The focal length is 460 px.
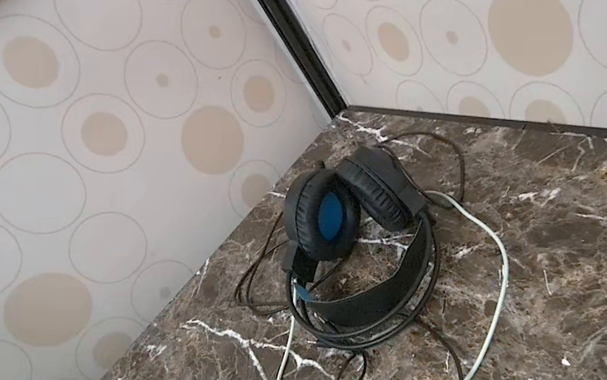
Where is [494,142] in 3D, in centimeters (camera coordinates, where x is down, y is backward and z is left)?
(-5.6, -55.9, -24.0)

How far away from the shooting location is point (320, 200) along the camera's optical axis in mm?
540

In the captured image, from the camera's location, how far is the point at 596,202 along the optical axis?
0.41 meters

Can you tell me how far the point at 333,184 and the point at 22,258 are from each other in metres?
0.45

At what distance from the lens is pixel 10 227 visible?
702 millimetres

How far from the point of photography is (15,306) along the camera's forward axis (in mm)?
714

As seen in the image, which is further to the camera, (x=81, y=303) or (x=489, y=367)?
(x=81, y=303)

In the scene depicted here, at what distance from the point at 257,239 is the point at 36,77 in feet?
1.11

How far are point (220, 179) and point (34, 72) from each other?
0.916ft

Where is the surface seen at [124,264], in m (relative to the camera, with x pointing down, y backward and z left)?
(0.115, -0.782, 0.270)

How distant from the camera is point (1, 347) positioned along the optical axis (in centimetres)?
71.2

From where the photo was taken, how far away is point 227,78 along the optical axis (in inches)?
32.53

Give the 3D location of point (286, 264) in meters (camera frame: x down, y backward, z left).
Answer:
(0.082, -0.539, 0.015)

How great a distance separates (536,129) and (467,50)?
0.445 ft

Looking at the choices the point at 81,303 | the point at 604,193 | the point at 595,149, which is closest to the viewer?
the point at 604,193

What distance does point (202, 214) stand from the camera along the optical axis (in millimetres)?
834

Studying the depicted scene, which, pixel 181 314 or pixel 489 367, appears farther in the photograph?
pixel 181 314

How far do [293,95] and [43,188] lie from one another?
410 mm

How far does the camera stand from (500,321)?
1.275 feet

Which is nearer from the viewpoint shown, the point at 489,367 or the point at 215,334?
the point at 489,367

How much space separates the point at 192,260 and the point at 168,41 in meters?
0.33

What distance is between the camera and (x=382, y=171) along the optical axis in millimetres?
504

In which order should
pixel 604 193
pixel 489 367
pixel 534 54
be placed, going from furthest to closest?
1. pixel 534 54
2. pixel 604 193
3. pixel 489 367
